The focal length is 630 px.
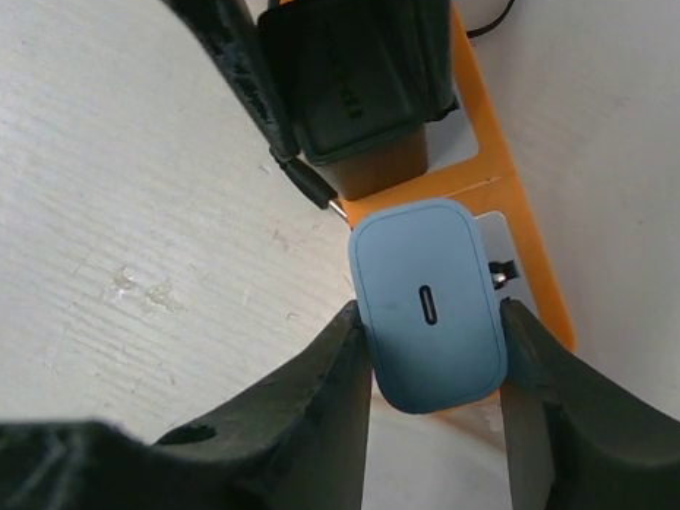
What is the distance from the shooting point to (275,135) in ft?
0.423

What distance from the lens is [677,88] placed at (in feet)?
0.629

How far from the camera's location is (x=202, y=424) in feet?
0.273

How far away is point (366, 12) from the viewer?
0.127m

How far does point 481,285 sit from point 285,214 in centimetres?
9.7

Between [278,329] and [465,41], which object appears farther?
[278,329]

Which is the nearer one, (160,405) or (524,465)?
(524,465)

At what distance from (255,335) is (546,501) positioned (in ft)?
0.441

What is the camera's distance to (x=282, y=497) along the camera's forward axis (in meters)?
0.065

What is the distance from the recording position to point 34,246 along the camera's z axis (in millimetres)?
220

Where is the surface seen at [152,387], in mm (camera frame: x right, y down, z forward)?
(-57, 41, 209)

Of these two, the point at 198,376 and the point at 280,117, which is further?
the point at 198,376

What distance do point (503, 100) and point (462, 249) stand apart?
9.6 cm

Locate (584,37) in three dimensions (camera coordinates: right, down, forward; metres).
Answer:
(0.081, -0.073, 0.199)

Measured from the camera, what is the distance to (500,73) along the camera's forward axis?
0.662 feet

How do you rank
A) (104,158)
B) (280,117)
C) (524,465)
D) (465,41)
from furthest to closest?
(104,158)
(465,41)
(280,117)
(524,465)

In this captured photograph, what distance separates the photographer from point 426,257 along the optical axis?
0.411ft

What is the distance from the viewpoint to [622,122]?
7.63 inches

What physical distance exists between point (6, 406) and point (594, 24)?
22.5 centimetres

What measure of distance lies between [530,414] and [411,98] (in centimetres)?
6.5

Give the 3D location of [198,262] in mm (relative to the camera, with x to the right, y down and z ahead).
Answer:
(-44, 2, 211)

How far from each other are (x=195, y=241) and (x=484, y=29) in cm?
11.7

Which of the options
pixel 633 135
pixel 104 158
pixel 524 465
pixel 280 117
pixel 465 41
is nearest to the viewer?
pixel 524 465
